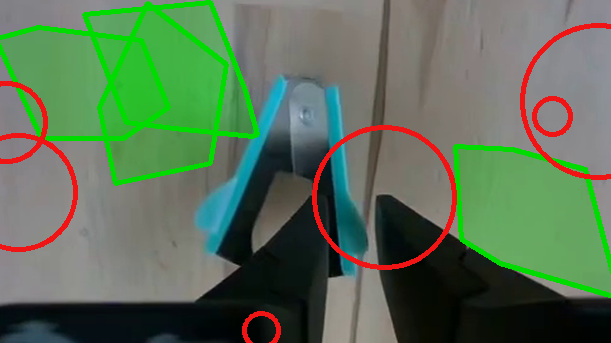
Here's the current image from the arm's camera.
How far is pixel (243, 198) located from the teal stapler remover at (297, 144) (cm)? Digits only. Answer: 2.1
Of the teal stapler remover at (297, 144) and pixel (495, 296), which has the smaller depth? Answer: pixel (495, 296)
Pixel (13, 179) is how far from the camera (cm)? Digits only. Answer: 13.4
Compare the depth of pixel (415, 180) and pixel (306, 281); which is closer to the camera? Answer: pixel (306, 281)
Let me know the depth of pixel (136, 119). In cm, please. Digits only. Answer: 12.9
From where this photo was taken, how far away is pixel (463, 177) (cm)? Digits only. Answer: 13.1
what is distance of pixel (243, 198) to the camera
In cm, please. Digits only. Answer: 11.3
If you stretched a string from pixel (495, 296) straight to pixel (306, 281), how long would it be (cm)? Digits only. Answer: 2.8
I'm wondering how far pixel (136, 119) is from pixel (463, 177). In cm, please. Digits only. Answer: 10.5
